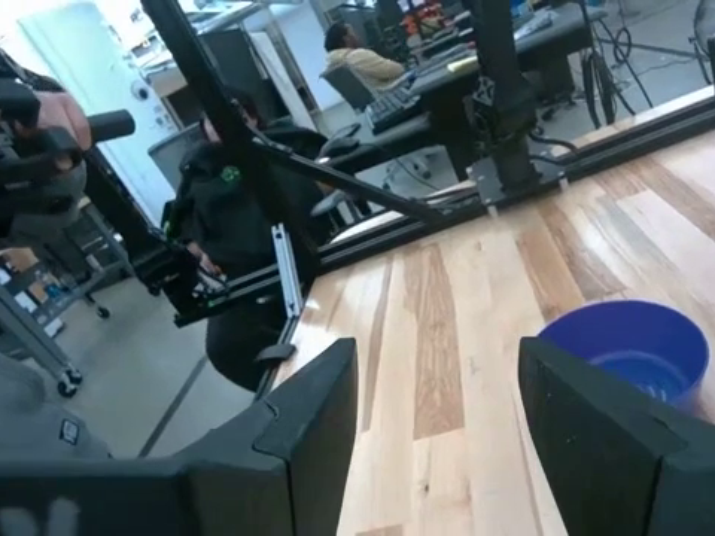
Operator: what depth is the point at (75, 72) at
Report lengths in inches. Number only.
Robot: 144.0
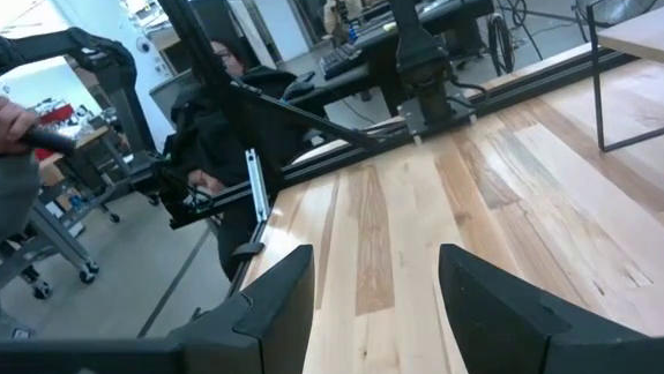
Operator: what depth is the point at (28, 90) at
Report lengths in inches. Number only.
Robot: 142.3
